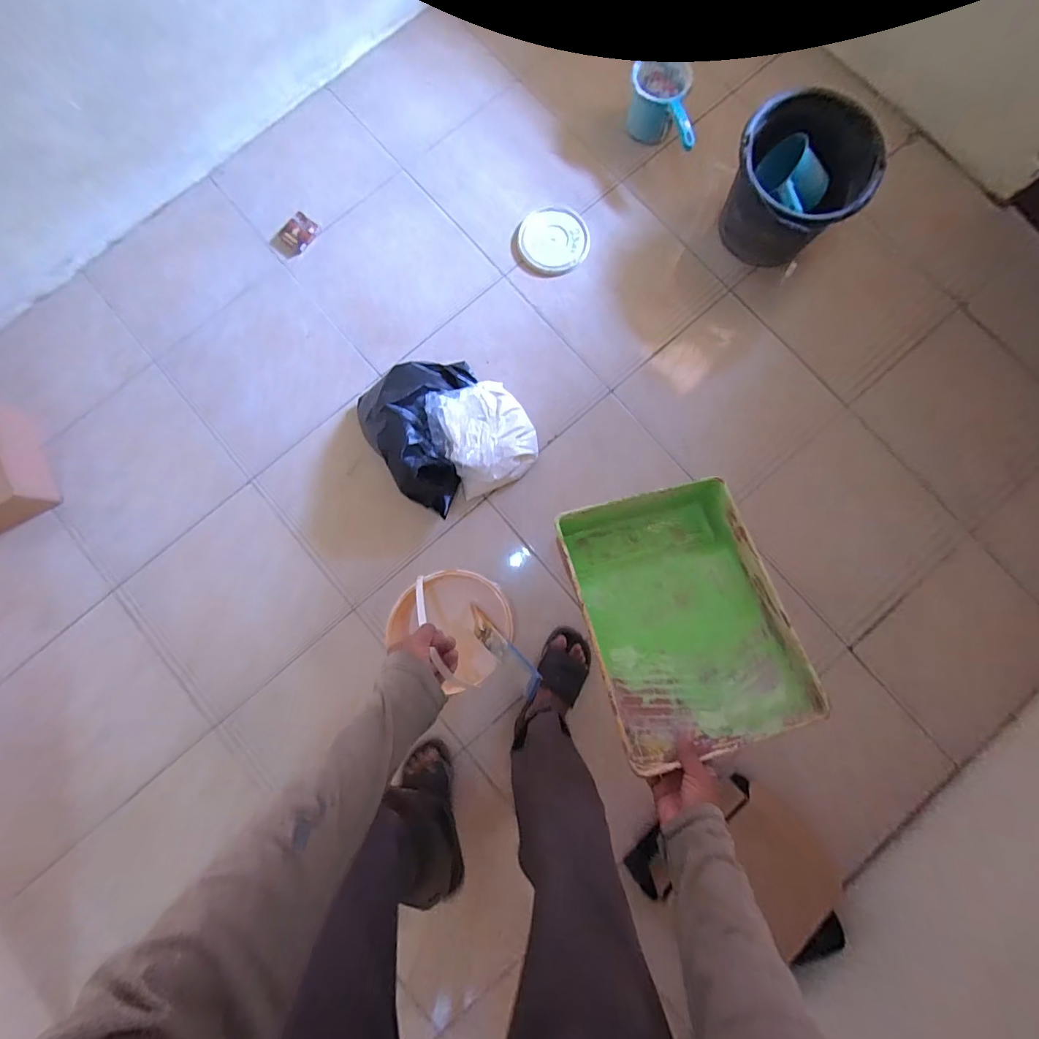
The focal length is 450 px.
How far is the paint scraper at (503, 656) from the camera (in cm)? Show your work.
Edges: (470, 606), (537, 690)
Physical span ≈ 15.3 cm
Apparent span = √((537 - 470)² + (690 - 606)²) = 107 px
Distance from the camera = focal length · physical span / apparent span = 450 · 15.3 / 107 = 64.3 cm
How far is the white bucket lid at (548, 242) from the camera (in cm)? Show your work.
Edges: (514, 241), (590, 241)
Physical span ≈ 19.0 cm
Apparent span = 590 - 514 = 76 px
Distance from the camera = focal length · physical span / apparent span = 450 · 19.0 / 76 = 112.5 cm
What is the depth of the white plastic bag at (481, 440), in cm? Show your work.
Edges: (464, 387), (508, 484)
Physical span ≈ 24.5 cm
Apparent span = √((508 - 464)² + (484 - 387)²) = 107 px
Distance from the camera = focal length · physical span / apparent span = 450 · 24.5 / 107 = 103.0 cm
